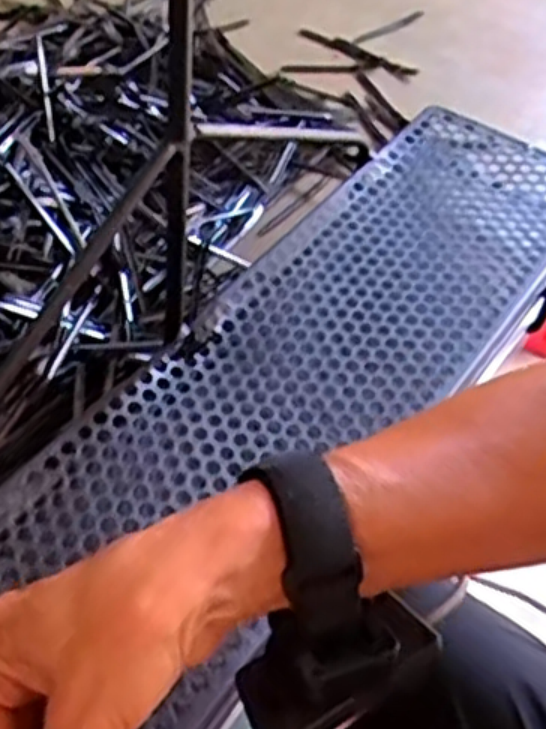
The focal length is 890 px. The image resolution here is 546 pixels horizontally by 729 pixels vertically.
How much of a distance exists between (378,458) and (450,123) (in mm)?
402

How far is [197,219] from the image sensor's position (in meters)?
0.643

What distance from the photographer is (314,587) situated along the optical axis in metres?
0.300

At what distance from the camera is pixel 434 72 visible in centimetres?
80.2

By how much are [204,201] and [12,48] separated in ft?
0.704

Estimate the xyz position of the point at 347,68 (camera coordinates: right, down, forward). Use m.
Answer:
(0.068, -0.274, 0.809)

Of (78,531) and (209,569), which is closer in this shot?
(209,569)

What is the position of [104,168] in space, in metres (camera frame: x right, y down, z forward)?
(-0.123, -0.143, 0.628)

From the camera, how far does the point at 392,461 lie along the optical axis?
1.032 feet

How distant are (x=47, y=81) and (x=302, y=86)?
0.838 feet

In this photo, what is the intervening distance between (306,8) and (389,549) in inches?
27.51

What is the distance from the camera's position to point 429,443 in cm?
31.9

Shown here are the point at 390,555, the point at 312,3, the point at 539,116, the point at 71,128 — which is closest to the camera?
the point at 390,555

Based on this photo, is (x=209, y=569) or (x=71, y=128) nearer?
(x=209, y=569)

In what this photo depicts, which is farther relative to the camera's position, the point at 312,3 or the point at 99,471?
the point at 312,3

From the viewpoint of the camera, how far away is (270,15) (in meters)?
0.844

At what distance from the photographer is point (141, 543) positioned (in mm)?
292

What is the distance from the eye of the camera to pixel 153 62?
0.697 metres

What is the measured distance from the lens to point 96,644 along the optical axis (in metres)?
0.277

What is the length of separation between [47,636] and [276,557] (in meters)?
0.078

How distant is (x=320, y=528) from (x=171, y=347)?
0.702ft

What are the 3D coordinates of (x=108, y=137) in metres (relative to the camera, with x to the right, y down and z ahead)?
(-0.121, -0.168, 0.636)

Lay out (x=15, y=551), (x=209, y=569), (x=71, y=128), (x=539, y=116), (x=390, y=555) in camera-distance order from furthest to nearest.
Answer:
(x=539, y=116), (x=71, y=128), (x=15, y=551), (x=390, y=555), (x=209, y=569)
